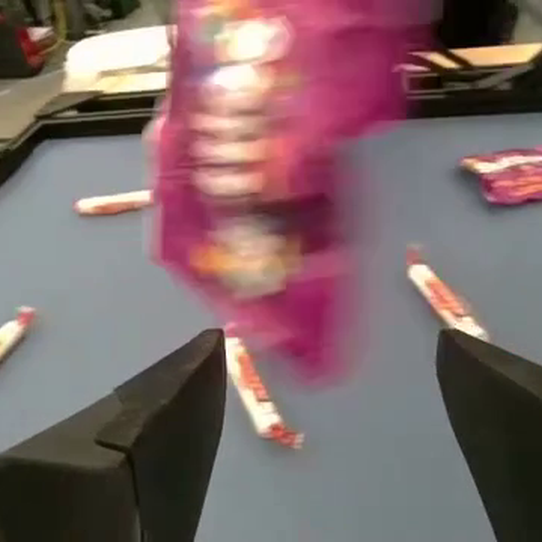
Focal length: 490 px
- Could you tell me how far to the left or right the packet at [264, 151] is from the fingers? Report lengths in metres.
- Left by 0.015 m
